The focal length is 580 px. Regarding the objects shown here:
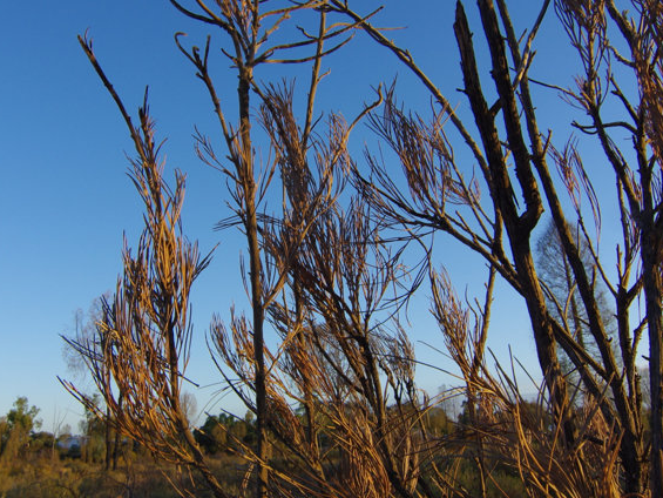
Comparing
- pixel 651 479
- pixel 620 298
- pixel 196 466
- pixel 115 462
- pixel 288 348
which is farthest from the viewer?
pixel 115 462

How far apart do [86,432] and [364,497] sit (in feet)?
64.7

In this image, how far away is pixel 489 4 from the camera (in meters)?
1.19

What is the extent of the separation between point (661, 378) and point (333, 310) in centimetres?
87

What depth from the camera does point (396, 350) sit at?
178 cm

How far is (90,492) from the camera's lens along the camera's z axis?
10770mm

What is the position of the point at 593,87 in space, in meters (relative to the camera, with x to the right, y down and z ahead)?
(0.54, -0.33, 1.25)

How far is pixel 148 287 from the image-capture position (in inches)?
58.9

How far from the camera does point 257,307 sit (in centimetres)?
162

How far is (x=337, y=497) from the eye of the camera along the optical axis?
1277 millimetres

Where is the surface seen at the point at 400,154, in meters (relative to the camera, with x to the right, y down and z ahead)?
(0.18, -0.25, 1.54)

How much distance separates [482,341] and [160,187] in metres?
0.93

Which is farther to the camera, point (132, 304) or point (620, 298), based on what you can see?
point (132, 304)

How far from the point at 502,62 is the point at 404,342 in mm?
933

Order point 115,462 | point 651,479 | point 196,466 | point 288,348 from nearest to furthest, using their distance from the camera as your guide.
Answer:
point 651,479, point 196,466, point 288,348, point 115,462

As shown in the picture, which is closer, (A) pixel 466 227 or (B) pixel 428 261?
(A) pixel 466 227

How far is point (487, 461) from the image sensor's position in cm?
171

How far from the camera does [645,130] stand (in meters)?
1.15

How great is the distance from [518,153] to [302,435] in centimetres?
92

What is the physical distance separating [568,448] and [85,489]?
12048 millimetres

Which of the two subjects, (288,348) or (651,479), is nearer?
(651,479)

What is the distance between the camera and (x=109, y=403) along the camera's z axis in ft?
4.54

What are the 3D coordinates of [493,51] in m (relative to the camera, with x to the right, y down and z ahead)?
(0.31, -0.38, 1.15)
